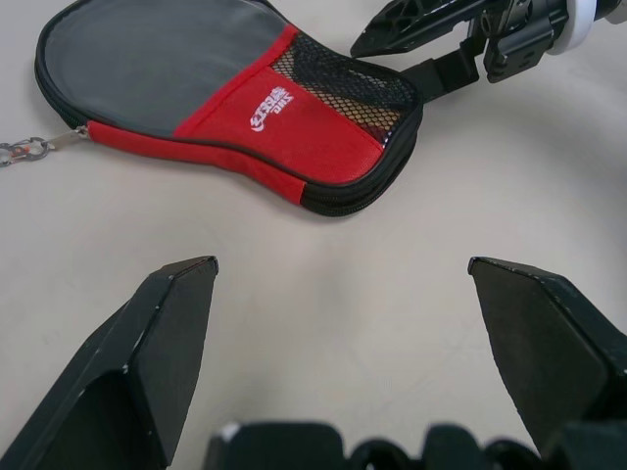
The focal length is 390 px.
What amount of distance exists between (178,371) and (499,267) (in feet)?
0.243

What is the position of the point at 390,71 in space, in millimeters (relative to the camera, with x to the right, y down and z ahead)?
(49, -105, 246)

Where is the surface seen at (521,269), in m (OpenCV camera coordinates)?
(0.044, 0.007, 0.083)

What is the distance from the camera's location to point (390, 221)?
0.226 metres

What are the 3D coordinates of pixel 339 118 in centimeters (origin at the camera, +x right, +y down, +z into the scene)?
(1.5, -6.9, 22.7)

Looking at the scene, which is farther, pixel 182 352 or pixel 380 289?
pixel 380 289

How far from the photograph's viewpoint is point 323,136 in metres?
0.220

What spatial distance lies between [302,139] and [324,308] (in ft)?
0.310

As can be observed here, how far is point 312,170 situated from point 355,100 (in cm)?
6.0

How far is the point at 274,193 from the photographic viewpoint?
9.00 inches

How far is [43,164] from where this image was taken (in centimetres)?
21.4

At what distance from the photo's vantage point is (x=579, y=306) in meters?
0.069

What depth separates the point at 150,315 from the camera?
2.60 inches

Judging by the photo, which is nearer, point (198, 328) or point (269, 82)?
point (198, 328)

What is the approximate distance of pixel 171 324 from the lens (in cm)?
7.1

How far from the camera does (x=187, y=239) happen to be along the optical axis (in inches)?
8.16

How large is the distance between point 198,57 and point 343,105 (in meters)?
0.099

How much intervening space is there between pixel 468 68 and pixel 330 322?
0.591ft

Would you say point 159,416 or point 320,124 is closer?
point 159,416

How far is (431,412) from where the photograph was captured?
0.170 m
